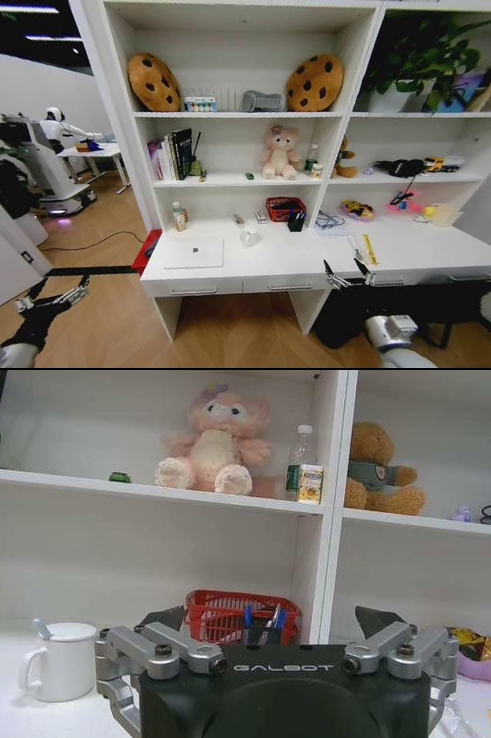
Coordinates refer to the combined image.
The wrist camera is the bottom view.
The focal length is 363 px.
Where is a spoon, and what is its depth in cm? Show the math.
Pixel: (42, 629)
Edge pixels: (34, 619), (49, 639)
Apparent size = √((49 - 34)² + (639 - 619)²) = 25 px
True size ≈ 3.8 cm
Depth = focal length × true size / apparent size = 363 × 3.8 / 25 = 55.2 cm
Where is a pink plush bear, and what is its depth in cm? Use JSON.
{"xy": [213, 442], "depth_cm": 79.2}
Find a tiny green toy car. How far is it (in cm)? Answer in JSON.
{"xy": [120, 477], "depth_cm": 71.0}
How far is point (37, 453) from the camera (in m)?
0.886
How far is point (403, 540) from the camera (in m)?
0.963
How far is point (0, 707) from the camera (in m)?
0.508
